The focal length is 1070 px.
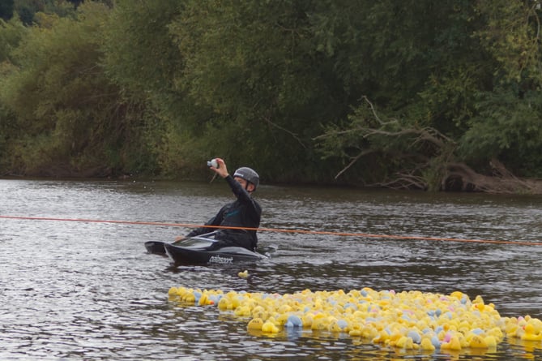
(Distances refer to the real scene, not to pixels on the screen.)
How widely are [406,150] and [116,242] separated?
24316 mm

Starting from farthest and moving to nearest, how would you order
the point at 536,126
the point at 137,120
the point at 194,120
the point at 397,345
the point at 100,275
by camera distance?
1. the point at 137,120
2. the point at 194,120
3. the point at 536,126
4. the point at 100,275
5. the point at 397,345

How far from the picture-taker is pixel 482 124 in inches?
1484

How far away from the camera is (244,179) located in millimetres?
15531

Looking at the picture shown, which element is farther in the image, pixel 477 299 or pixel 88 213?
pixel 88 213

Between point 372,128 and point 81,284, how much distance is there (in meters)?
28.4

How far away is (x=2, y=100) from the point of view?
63.1m

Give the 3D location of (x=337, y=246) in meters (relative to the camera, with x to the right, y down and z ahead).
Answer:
(1.17, 1.16, 18.78)

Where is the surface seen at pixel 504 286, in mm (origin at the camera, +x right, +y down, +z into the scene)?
(2970, 1351, 13570)

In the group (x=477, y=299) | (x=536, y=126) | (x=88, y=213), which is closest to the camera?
(x=477, y=299)

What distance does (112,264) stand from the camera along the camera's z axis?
15.6m

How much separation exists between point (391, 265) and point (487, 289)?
2755 millimetres

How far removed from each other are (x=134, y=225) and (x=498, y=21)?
1931cm

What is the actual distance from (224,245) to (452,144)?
82.5 feet

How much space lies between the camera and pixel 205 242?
15.7m

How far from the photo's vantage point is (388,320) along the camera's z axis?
10.3 meters

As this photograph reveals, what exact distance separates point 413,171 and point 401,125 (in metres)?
2.81

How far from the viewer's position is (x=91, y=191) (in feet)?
127

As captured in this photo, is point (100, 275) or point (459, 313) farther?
point (100, 275)

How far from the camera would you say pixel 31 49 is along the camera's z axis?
61438 millimetres

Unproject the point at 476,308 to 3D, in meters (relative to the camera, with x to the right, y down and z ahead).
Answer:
(2.16, 1.35, 11.21)

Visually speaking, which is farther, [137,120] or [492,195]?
[137,120]

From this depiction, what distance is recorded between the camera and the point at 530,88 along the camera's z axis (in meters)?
39.1
